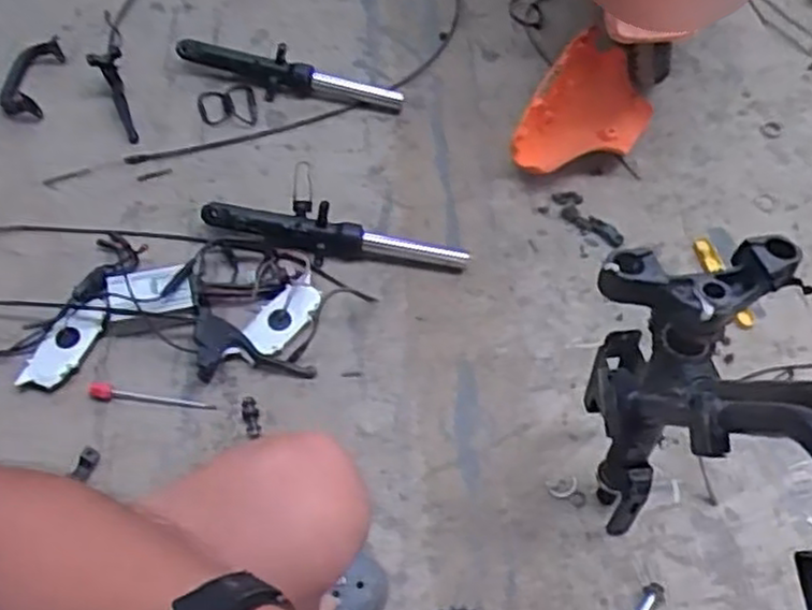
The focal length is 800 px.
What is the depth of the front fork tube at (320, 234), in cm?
108.2
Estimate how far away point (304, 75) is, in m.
1.232
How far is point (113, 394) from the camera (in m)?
0.955
